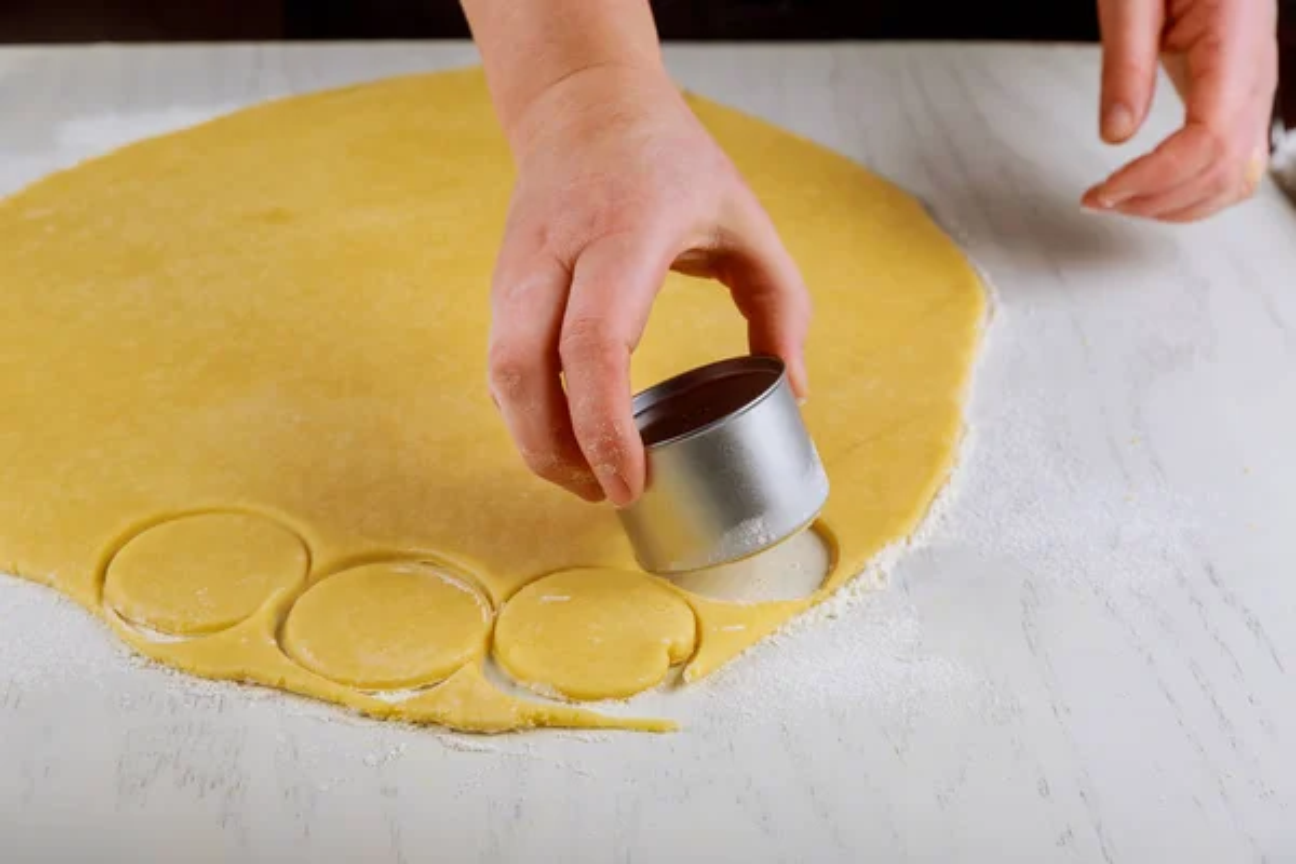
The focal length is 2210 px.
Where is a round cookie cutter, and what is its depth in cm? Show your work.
Pixel: (722, 467)
Opposite edges: (672, 573), (772, 357)
Size in the image = sqrt((772 - 672)^2 + (573 - 357)^2) = 238 px
Physical size ≈ 7.9 cm
Depth = focal length * physical size / size in the image = 2210 * 7.9 / 238 = 73.4 cm
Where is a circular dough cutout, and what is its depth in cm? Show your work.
Pixel: (387, 625)
Opposite edges: (284, 633), (489, 618)
Size in the image = sqrt((489 - 284)^2 + (633 - 618)^2) = 206 px
Physical size ≈ 6.9 cm
Depth = focal length * physical size / size in the image = 2210 * 6.9 / 206 = 74.0 cm
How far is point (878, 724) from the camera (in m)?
0.725
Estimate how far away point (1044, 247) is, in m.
0.986
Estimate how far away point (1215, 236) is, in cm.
99.3
